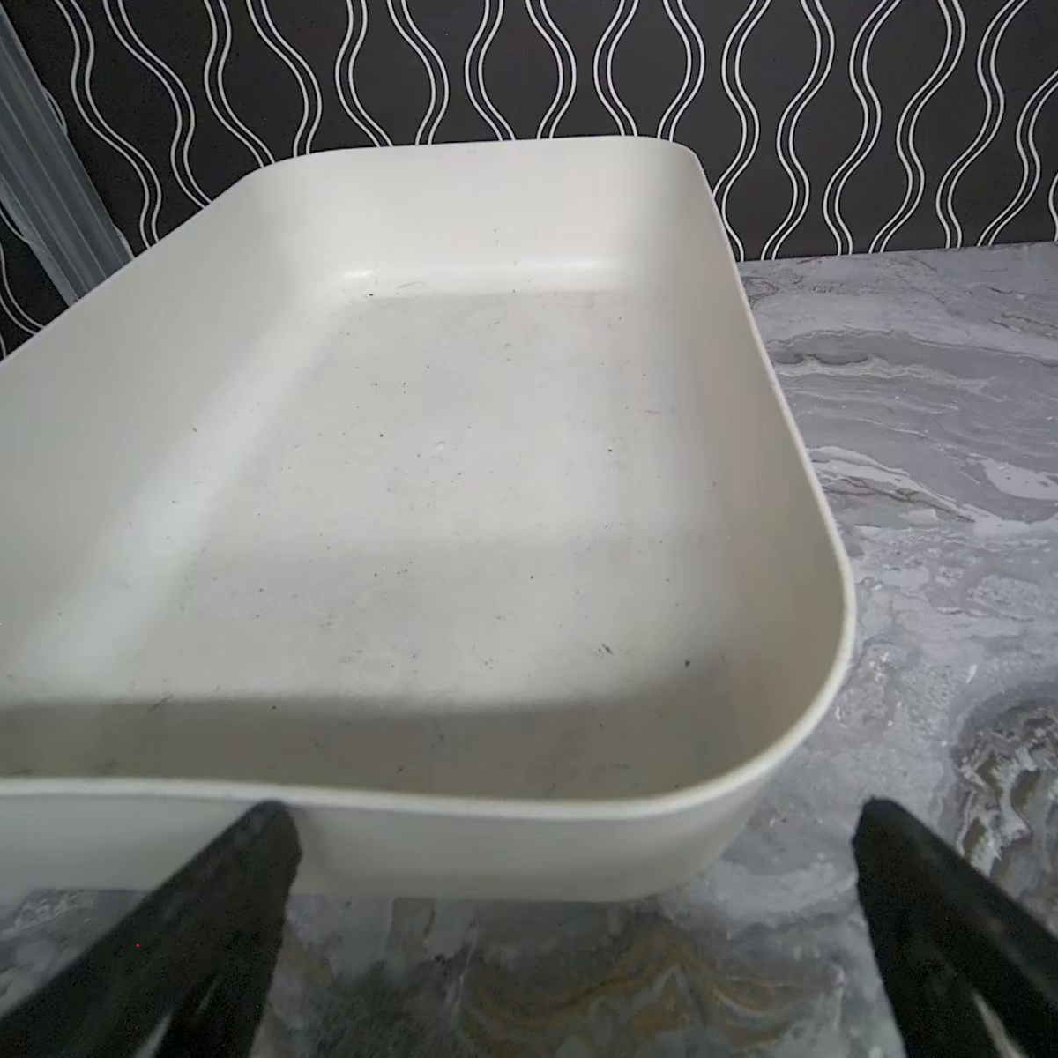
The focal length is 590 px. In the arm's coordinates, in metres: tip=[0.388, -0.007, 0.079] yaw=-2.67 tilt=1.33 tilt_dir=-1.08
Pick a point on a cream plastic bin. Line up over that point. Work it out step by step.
Cream plastic bin: pixel (371, 531)
Spot straight below the gripper: (595, 972)
Offset right in the image ≈ -0.088 m
Offset up in the image ≈ 0.142 m
Image right, in the arm's axes = (cos(yaw), sin(yaw)) = (cos(-2.67), sin(-2.67)) = (-0.891, -0.454)
Image up, in the arm's axes = (-sin(yaw), cos(yaw)) = (0.454, -0.891)
Move = offset right × image right + offset up × image up = -0.088 × (-0.891, -0.454) + 0.142 × (0.454, -0.891) = (0.143, -0.087) m
Target = tip + move = (0.388, -0.007) + (0.143, -0.087) = (0.531, -0.094) m
Distance to move = √(0.143² + (-0.087)²) = 0.167 m
Lined up before the move (within 0.02 m)? 0.167 ≥ 0.02, so no
